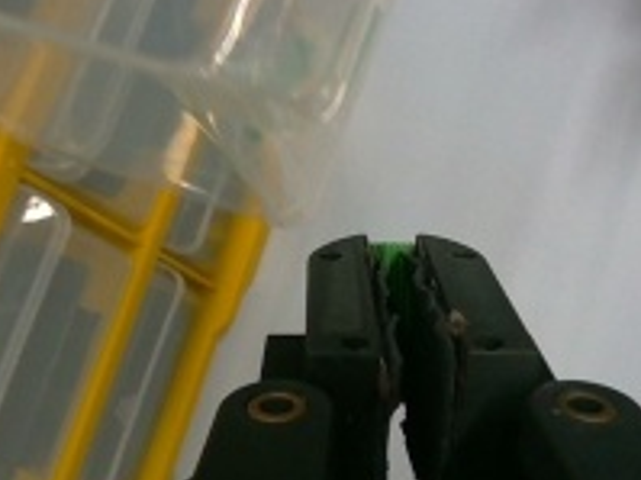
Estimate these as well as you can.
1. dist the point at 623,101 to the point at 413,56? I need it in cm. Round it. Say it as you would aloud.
eleven centimetres
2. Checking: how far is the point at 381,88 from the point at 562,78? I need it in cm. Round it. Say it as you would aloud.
ten centimetres
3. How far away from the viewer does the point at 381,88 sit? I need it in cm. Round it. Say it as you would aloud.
thirty-nine centimetres
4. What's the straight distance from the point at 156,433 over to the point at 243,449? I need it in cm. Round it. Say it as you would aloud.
twenty-nine centimetres
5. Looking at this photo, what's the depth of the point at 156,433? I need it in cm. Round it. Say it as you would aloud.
thirty-four centimetres
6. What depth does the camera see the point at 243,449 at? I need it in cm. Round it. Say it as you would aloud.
seven centimetres
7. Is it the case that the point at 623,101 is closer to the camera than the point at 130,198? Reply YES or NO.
NO
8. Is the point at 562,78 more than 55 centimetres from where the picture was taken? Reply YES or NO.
NO
